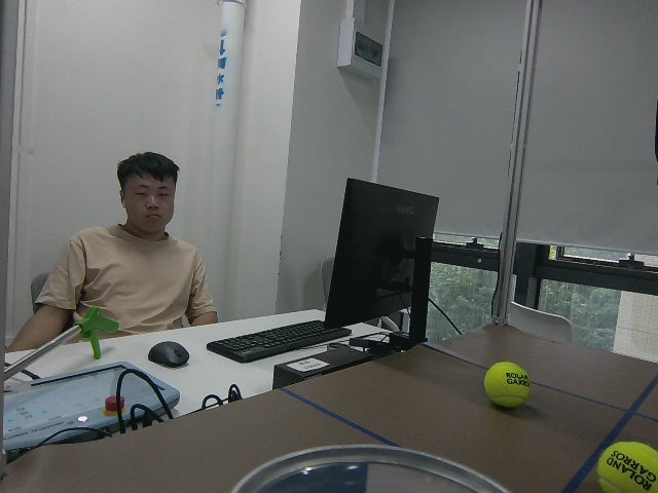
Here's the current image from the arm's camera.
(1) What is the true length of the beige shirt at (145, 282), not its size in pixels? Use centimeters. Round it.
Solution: Roughly 54 cm.
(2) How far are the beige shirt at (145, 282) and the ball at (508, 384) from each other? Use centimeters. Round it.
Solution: They're about 126 cm apart.
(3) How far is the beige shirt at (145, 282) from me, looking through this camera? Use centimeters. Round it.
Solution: Looks like 161 cm.
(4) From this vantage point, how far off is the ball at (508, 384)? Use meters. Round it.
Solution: Roughly 0.71 m from the viewpoint.
